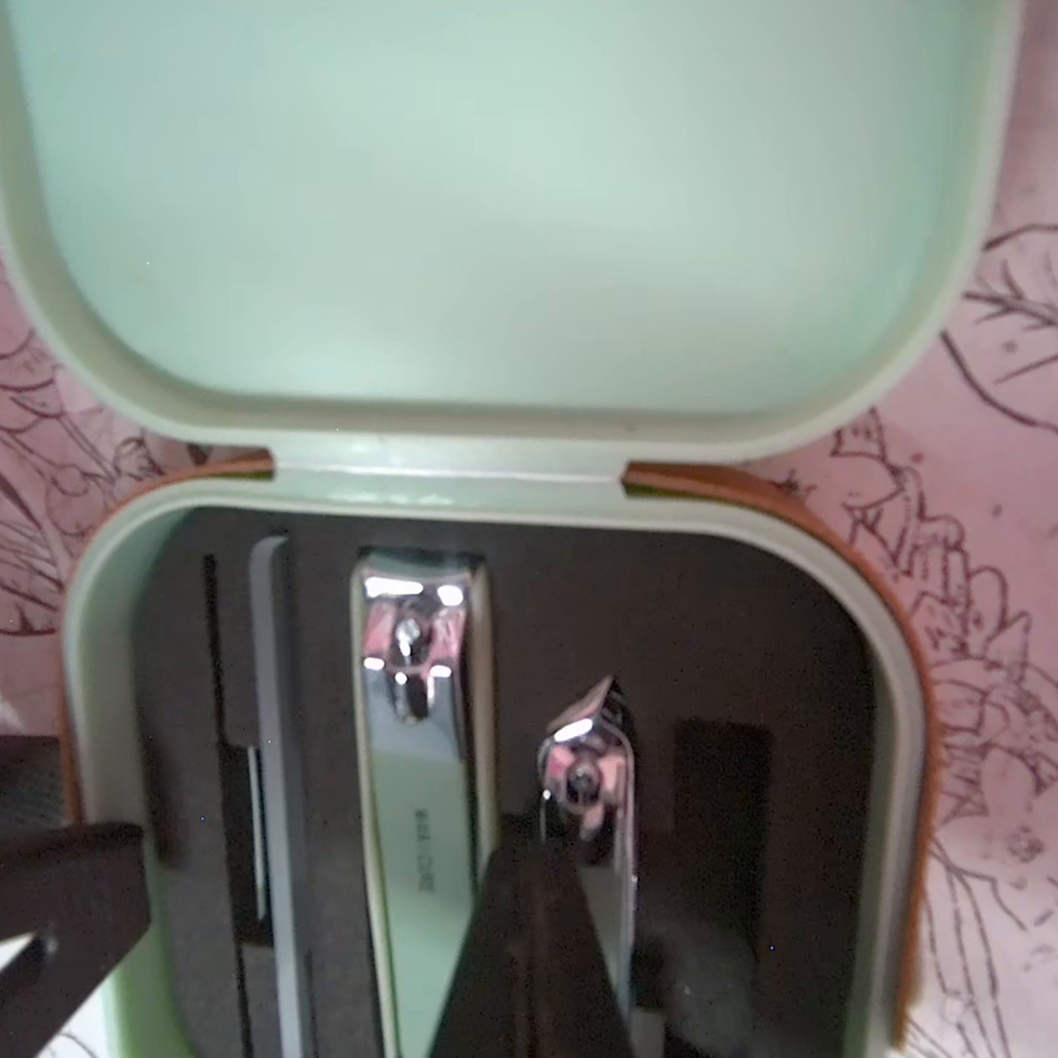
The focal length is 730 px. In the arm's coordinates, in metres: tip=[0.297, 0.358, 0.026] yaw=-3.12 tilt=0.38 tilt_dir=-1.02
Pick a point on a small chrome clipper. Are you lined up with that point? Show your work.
Small chrome clipper: pixel (590, 769)
Where the gripper would land: (551, 817)
Offset right in the picture ≈ 0.007 m
Offset up in the picture ≈ 0.016 m
Picture right, in the arm's axes = (cos(yaw), sin(yaw)) = (cos(-3.12), sin(-3.12)) = (-1.000, -0.022)
Picture up, in the arm's axes = (-sin(yaw), cos(yaw)) = (0.022, -1.000)
Move = offset right × picture right + offset up × picture up = 0.007 × (-1.000, -0.022) + 0.016 × (0.022, -1.000) = (-0.007, -0.016) m
Target = tip + move = (0.297, 0.358) + (-0.007, -0.016) = (0.290, 0.342) m
Length of the move = √((-0.007)² + (-0.016)²) = 0.017 m
Lined up (within 0.02 m)? 0.017 < 0.02, so yes
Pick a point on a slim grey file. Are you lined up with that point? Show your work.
Slim grey file: pixel (276, 735)
Where the gripper would land: (551, 817)
Offset right in the picture ≈ -0.036 m
Offset up in the picture ≈ 0.017 m
Picture right, in the arm's axes = (cos(yaw), sin(yaw)) = (cos(-3.12), sin(-3.12)) = (-1.000, -0.022)
Picture up, in the arm's axes = (-sin(yaw), cos(yaw)) = (0.022, -1.000)
Move = offset right × picture right + offset up × picture up = -0.036 × (-1.000, -0.022) + 0.017 × (0.022, -1.000) = (0.036, -0.016) m
Target = tip + move = (0.297, 0.358) + (0.036, -0.016) = (0.333, 0.342) m
Length of the move = √(0.036² + (-0.016)²) = 0.039 m
Lined up (within 0.02 m)? 0.039 ≥ 0.02, so no
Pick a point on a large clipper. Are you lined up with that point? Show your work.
Large clipper: pixel (423, 735)
Where the gripper would land: (551, 817)
Offset right in the picture ≈ -0.015 m
Offset up in the picture ≈ 0.019 m
Picture right, in the arm's axes = (cos(yaw), sin(yaw)) = (cos(-3.12), sin(-3.12)) = (-1.000, -0.022)
Picture up, in the arm's axes = (-sin(yaw), cos(yaw)) = (0.022, -1.000)
Move = offset right × picture right + offset up × picture up = -0.015 × (-1.000, -0.022) + 0.019 × (0.022, -1.000) = (0.015, -0.019) m
Target = tip + move = (0.297, 0.358) + (0.015, -0.019) = (0.312, 0.339) m
Length of the move = √(0.015² + (-0.019)²) = 0.024 m
Lined up (within 0.02 m)? 0.024 ≥ 0.02, so no
